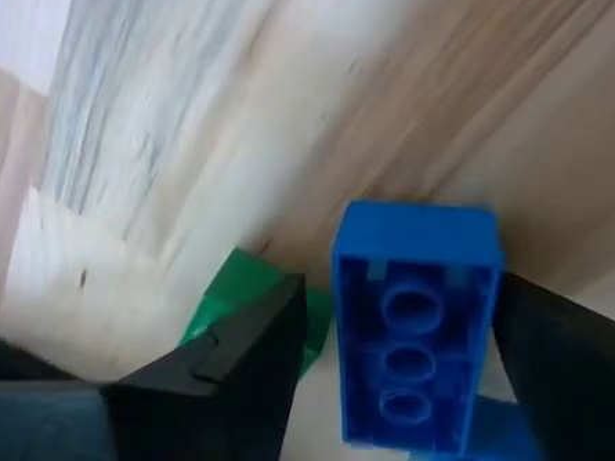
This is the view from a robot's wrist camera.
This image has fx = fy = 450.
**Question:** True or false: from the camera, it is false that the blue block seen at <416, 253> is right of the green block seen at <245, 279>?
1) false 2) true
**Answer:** 1

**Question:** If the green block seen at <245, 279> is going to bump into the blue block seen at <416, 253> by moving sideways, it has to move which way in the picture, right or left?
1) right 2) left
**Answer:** 1

